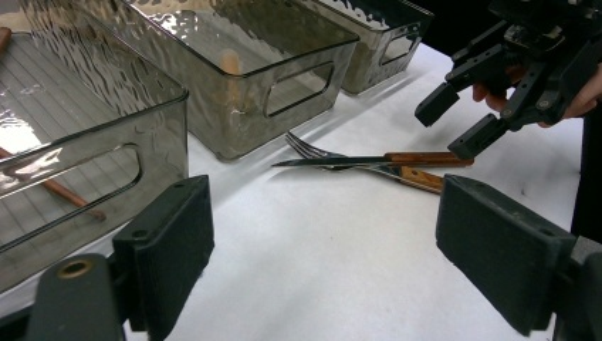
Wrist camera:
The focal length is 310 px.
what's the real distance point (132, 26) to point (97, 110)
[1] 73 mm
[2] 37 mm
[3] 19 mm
1
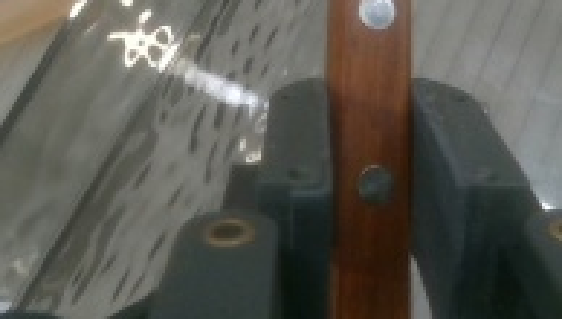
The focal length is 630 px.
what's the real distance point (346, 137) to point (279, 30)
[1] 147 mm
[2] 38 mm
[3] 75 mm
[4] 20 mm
1
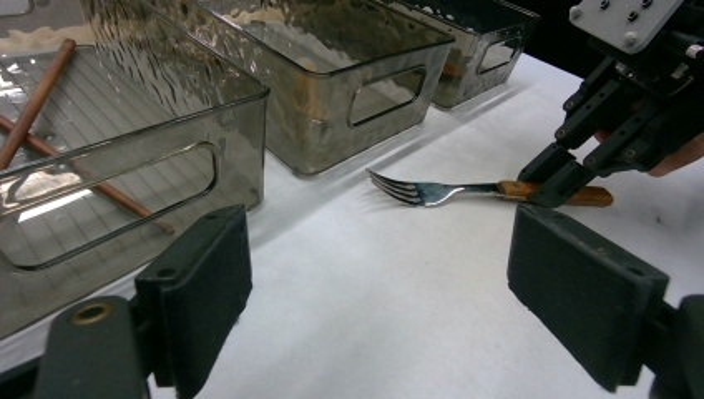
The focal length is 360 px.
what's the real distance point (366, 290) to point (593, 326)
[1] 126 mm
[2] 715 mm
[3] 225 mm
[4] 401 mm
1
